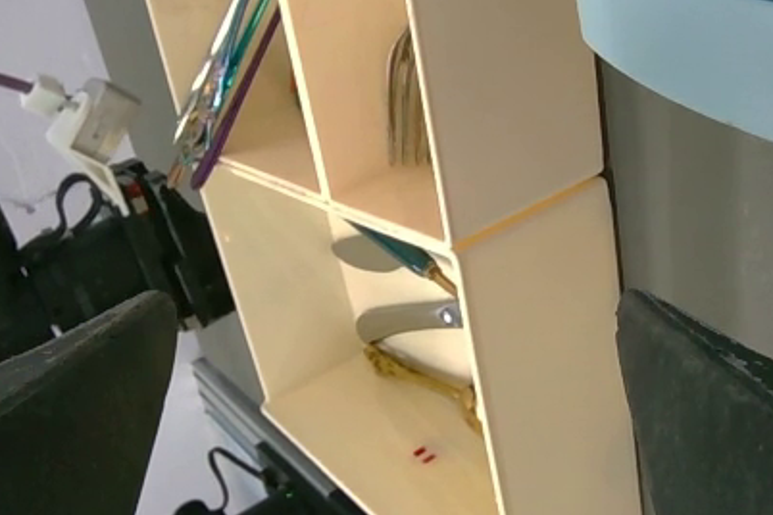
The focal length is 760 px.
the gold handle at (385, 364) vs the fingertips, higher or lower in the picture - lower
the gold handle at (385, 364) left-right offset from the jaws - 1.2 cm left
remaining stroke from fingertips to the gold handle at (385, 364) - 12.9 cm
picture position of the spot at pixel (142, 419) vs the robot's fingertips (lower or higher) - lower
